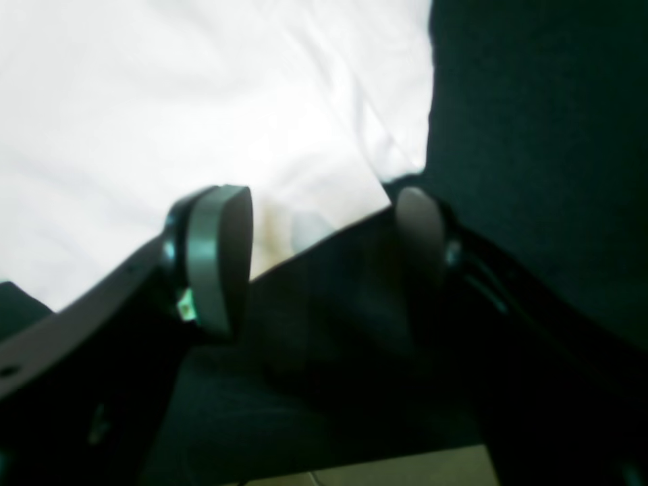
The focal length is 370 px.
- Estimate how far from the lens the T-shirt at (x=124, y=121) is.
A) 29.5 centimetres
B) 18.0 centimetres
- B) 18.0 centimetres
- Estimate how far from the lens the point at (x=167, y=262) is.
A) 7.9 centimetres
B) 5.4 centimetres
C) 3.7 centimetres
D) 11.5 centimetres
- A) 7.9 centimetres
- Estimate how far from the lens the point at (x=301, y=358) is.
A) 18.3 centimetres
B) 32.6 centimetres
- A) 18.3 centimetres
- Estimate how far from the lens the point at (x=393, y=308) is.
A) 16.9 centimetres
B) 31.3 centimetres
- A) 16.9 centimetres
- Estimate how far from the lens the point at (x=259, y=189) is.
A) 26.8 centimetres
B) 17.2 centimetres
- B) 17.2 centimetres
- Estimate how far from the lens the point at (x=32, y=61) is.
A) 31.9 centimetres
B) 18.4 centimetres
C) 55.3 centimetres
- B) 18.4 centimetres
